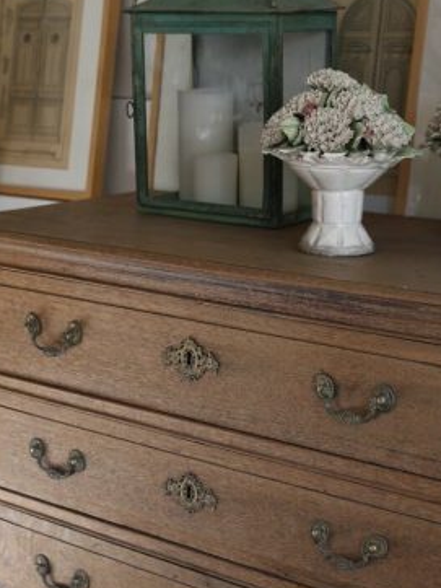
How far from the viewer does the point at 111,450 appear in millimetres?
1878

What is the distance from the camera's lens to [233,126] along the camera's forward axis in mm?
1978

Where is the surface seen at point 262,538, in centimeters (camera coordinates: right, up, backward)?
(7, -38, -170)

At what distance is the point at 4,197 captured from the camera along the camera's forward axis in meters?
2.73

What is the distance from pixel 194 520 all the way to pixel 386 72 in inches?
36.1

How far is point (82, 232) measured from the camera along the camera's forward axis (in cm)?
190

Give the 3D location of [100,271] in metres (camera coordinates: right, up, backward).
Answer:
(-0.20, 0.04, -1.80)

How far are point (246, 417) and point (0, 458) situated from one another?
0.62 metres

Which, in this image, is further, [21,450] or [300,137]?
[21,450]

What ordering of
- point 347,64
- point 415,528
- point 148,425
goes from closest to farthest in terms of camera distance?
point 415,528 → point 148,425 → point 347,64

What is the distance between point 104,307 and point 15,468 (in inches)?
17.0

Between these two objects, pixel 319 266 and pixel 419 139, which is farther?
pixel 419 139

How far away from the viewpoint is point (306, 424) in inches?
63.4

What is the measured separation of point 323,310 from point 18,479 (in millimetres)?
799

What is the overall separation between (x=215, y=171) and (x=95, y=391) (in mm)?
447

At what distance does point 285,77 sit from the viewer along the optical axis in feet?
6.21

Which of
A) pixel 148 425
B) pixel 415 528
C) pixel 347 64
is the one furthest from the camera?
pixel 347 64

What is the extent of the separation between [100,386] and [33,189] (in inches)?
35.6

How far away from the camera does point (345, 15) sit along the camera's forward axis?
83.7 inches

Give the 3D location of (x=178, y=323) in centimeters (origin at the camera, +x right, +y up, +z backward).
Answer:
(-7, -5, -173)

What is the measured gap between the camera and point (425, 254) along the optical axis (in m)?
1.70

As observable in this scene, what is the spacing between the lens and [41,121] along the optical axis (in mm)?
2606

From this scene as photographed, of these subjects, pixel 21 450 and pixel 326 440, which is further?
pixel 21 450
